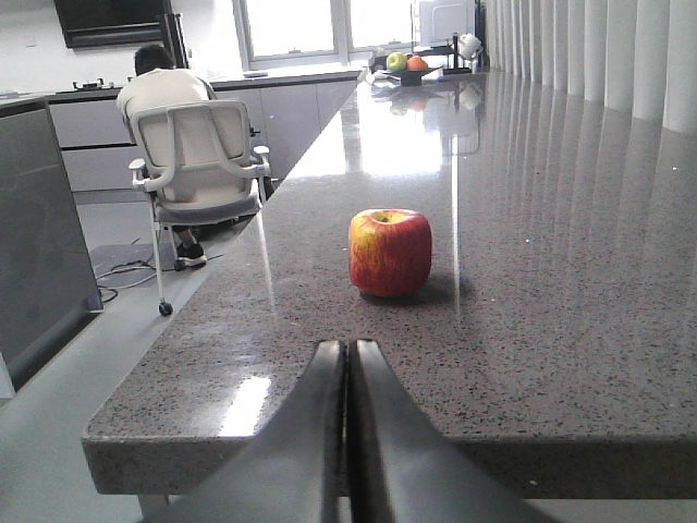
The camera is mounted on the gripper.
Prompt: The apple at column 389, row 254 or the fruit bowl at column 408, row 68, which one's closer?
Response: The apple

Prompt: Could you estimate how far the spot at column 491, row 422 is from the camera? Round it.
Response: 0.3 m

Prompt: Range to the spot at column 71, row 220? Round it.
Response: 2.3 m

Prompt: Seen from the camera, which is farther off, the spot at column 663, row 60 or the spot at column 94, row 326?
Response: The spot at column 94, row 326

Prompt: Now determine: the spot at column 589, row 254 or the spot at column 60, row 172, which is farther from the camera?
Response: The spot at column 60, row 172

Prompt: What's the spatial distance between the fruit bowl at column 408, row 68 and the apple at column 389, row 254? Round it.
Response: 2.0 m

